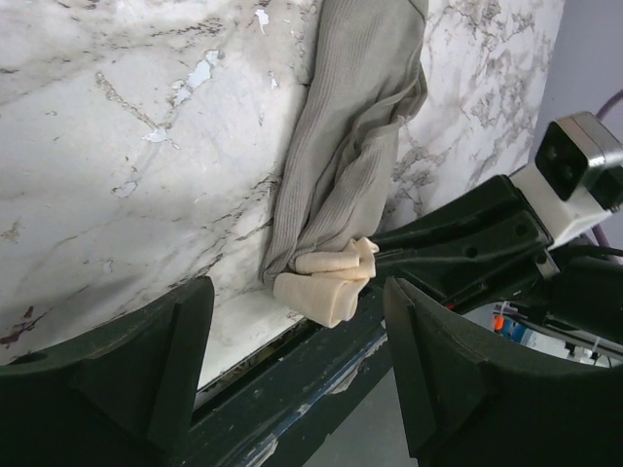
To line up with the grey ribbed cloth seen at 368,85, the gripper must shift right.
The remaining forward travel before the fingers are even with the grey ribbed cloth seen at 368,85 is 12.9 centimeters.
